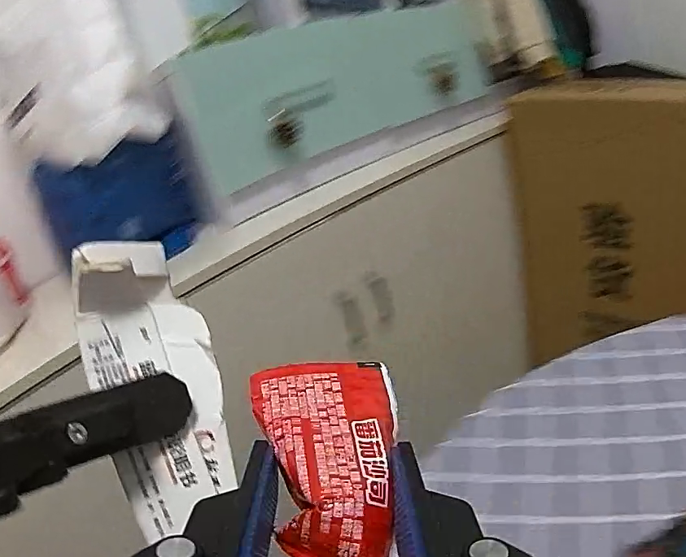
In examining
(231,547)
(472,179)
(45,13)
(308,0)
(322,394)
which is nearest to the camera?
(231,547)

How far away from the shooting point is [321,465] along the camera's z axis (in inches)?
4.57

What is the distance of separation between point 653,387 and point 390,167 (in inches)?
25.24

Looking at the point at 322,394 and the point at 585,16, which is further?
the point at 585,16

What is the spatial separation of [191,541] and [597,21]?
163.7 cm

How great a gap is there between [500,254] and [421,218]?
283 millimetres

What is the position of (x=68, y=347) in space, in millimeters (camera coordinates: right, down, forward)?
(-334, 77, 544)

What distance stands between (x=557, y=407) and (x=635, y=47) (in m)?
1.395

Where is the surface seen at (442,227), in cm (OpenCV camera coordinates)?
(19.0, -10.0, 95.2)

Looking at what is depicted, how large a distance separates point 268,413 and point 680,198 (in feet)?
3.154

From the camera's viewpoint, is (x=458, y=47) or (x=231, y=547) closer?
(x=231, y=547)

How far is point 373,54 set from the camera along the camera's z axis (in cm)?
90.0

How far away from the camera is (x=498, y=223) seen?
1.073 m

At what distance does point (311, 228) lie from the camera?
0.761 m

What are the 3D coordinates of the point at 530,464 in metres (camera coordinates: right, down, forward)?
(0.125, 0.121, 0.301)

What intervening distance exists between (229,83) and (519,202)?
68.3cm

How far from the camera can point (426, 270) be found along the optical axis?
0.943 meters

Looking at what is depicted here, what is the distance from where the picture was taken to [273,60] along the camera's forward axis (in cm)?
77.4

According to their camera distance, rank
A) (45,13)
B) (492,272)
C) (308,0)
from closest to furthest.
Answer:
(45,13) → (308,0) → (492,272)

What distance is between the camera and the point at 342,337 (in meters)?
0.828

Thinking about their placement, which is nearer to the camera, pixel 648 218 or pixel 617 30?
pixel 648 218

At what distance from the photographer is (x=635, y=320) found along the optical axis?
0.971 m

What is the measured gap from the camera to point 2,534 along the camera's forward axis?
48.7 cm
